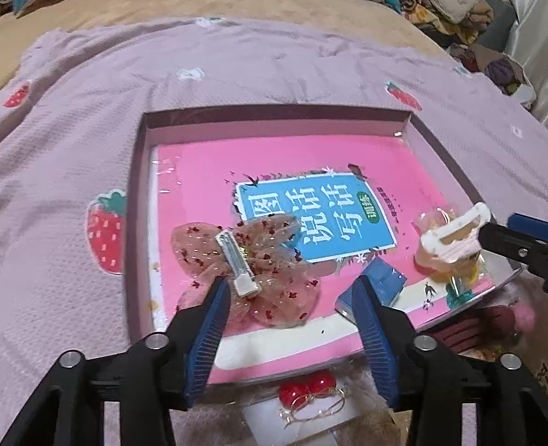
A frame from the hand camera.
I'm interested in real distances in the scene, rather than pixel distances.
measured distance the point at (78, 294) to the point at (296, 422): 0.165 m.
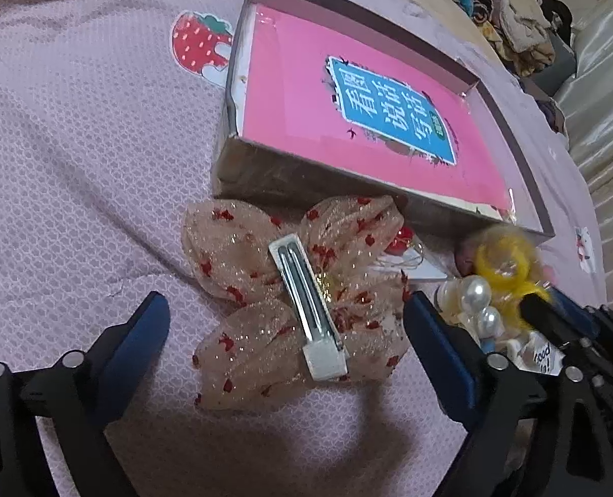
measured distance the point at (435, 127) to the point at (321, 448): 0.264 m.
